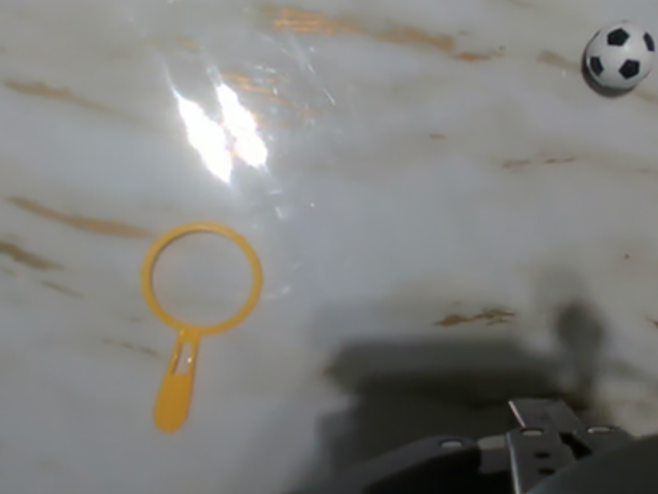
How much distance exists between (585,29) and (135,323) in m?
0.291

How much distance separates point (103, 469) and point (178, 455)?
0.125 feet

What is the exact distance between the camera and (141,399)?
0.416 meters

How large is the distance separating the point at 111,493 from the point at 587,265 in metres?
0.283

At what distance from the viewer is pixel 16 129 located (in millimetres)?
408

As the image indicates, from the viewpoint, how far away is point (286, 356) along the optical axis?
41.8 cm

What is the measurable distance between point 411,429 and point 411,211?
0.120 m

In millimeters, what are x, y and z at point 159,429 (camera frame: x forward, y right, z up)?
(417, -88, -96)

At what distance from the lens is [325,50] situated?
41.4cm

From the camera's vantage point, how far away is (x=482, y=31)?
0.418m

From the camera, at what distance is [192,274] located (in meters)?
0.414

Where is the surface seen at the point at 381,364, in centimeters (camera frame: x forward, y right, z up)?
(42.0, 2.9, -6.4)

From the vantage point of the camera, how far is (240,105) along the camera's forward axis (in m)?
0.413

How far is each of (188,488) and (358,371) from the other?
0.351 ft

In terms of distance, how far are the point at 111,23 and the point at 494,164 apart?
0.213 metres

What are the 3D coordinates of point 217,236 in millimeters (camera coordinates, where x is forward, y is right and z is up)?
(414, -58, 5)

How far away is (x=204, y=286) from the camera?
0.415m

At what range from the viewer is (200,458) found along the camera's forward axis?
1.374 feet
